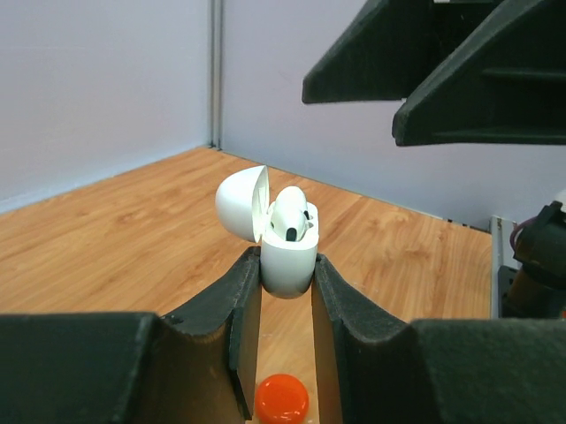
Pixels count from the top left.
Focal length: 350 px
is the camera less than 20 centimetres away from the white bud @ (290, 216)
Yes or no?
Yes

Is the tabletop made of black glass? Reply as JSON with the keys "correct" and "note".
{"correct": false, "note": "The tabletop has a light brown wood-grain look, not black glass."}

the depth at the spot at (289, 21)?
I'd say 77.1 centimetres.

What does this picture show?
A dark gripper holds a small white object with an open lid above a wood-look table, with a rounded red-orange object below it and pale panels behind.

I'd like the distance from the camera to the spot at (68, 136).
Looks like 62.6 centimetres.

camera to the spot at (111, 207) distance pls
It's about 59.5 centimetres away.

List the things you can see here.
Dark gripper fingers, a small white object with an open lid, a rounded red-orange object, a wood-look table, pale panels, and dark equipment-like shapes at the right.

